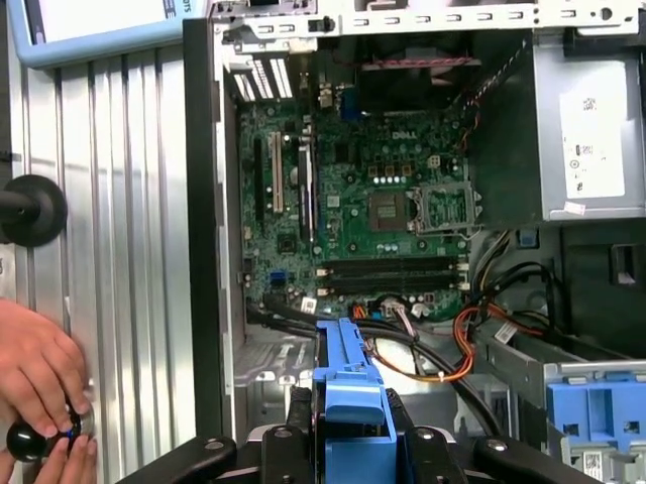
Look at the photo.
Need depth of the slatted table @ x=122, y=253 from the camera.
45.6 centimeters
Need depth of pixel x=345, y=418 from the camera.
11.8 centimeters
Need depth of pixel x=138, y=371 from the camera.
45.3 centimeters
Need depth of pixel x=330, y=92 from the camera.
41.3 centimeters
